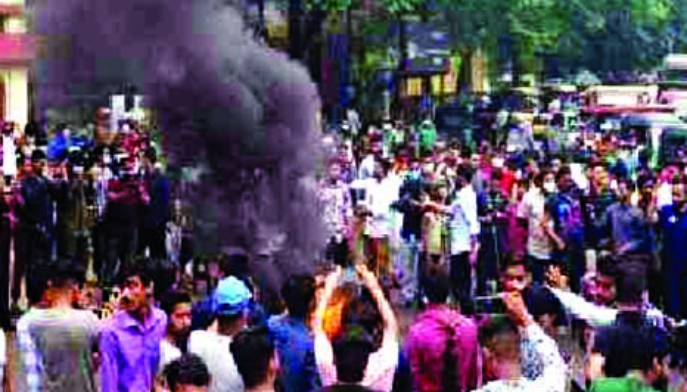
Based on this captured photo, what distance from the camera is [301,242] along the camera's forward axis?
14270 mm

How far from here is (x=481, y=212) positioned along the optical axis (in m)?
14.9

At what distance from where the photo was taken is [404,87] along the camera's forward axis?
3793cm

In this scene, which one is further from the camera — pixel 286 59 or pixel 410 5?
pixel 410 5

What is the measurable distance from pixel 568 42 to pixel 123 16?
22443 millimetres

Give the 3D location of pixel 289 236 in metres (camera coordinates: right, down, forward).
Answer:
(-0.52, 0.39, 14.27)

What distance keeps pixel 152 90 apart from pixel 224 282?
26.5 feet

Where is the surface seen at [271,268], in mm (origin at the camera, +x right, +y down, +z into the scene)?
(-657, 671, 13605)

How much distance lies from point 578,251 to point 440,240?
1458 millimetres

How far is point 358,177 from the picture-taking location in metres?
16.7

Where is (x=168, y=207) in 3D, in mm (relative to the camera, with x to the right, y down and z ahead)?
(-1755, 112, 14813)

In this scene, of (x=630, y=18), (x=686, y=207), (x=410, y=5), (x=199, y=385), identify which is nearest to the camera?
(x=199, y=385)

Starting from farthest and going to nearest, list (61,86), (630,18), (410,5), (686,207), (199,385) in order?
(630,18) > (410,5) > (61,86) > (686,207) > (199,385)

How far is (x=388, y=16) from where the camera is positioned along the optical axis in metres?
28.5

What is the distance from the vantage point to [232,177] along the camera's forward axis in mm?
14637

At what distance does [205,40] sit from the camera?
14.6 m

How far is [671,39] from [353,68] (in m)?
13.4

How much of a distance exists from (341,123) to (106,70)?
552 inches

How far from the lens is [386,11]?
2656 cm

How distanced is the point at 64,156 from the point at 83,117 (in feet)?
20.8

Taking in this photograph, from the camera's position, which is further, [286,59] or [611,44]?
[611,44]

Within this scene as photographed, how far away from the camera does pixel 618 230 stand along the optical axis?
1350 cm

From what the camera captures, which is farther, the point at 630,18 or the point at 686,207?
the point at 630,18
